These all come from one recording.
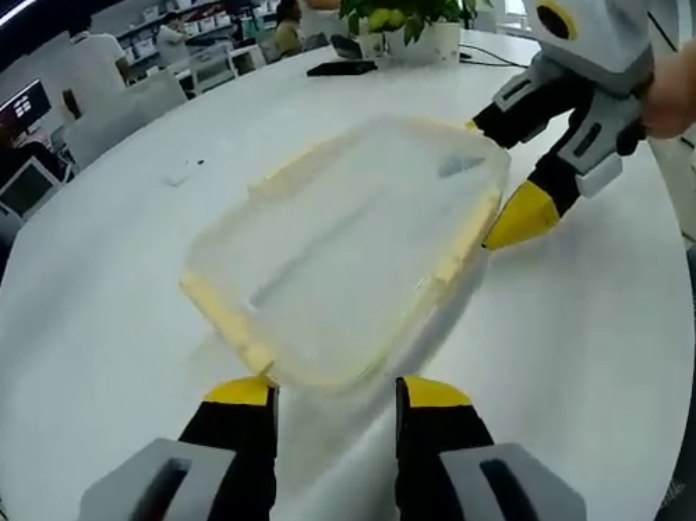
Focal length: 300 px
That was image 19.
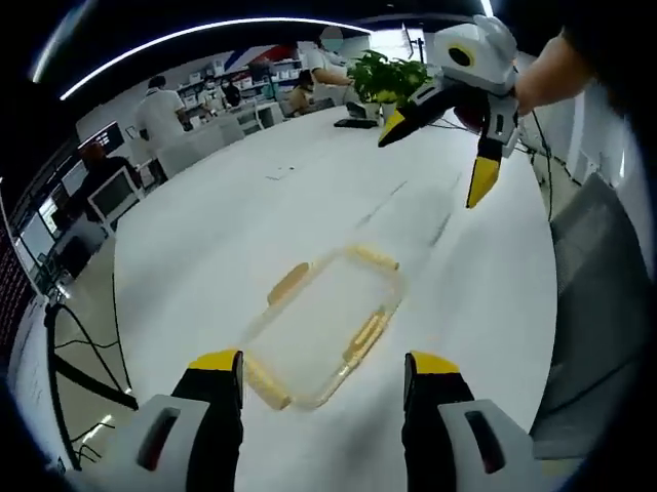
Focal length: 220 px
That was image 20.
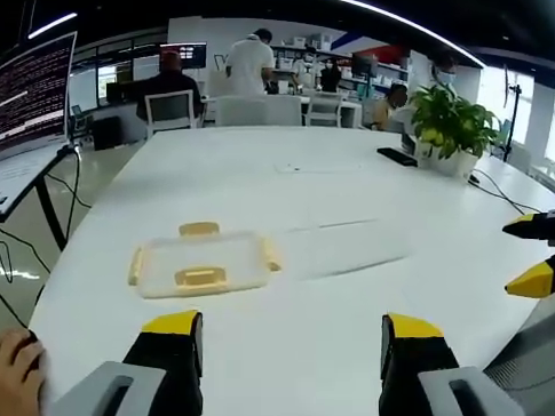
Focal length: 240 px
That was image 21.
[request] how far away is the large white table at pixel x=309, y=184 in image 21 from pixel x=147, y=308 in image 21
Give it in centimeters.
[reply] 42.7
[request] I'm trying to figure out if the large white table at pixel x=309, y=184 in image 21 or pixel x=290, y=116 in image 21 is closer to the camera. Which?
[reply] large white table at pixel x=309, y=184 in image 21
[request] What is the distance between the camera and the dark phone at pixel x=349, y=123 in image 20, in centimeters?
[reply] 74.5
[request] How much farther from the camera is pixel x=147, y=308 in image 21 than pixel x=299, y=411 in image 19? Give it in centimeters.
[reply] 10.0
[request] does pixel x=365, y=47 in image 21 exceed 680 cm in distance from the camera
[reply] No.
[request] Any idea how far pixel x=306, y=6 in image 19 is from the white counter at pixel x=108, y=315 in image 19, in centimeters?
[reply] 159.9
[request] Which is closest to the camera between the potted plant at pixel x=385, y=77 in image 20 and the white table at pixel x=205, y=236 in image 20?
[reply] white table
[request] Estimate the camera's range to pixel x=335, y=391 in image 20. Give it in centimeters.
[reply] 16.7
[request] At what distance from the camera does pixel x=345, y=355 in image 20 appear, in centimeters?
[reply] 16.3
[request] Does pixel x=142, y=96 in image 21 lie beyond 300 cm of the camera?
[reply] No.
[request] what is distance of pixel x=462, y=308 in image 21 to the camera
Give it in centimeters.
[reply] 24.0
